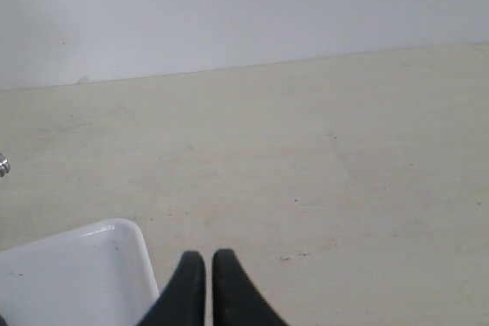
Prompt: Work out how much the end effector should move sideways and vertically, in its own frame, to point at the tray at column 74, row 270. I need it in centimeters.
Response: You'd move 11.4 cm to the left and 13.6 cm down.

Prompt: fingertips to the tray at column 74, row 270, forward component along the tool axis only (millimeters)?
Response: 208 mm along the approach axis.

